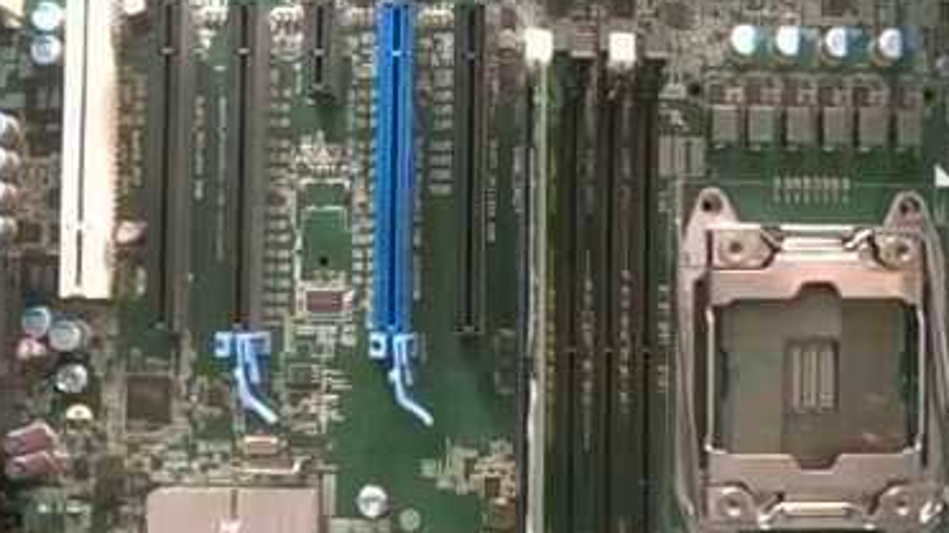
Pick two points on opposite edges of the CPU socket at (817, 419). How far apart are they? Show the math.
True span ~ 8.3 cm
Opposite edges: (815, 226), (819, 530)
Span in pixels = sqrt((819 - 815)**2 + (530 - 226)**2) = 304 px
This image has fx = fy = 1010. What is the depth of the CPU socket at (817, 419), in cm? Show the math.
Depth = focal length * true span / span in pixels = 1010 * 8.3 / 304 = 27.6 cm
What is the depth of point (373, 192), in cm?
27.7
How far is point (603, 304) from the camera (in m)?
0.276
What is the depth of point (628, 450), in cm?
27.4
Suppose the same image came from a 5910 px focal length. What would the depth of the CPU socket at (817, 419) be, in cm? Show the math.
Depth = focal length * true span / span in pixels = 5910 * 8.3 / 304 = 161.4 cm
